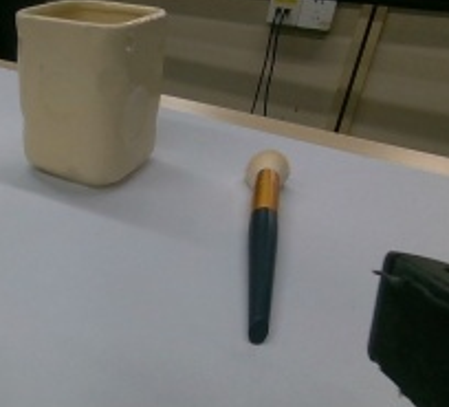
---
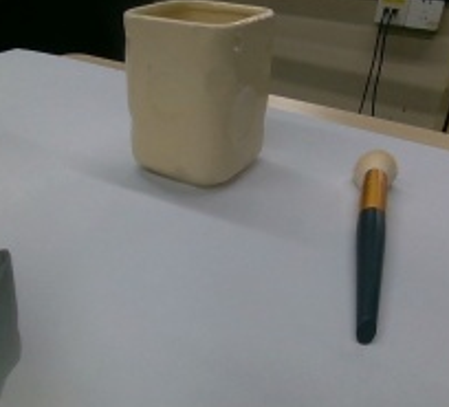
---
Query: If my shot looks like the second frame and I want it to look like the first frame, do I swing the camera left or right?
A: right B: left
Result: A
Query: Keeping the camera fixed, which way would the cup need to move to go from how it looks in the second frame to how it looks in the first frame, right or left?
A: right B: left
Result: B
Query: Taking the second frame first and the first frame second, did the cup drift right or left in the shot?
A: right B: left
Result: B
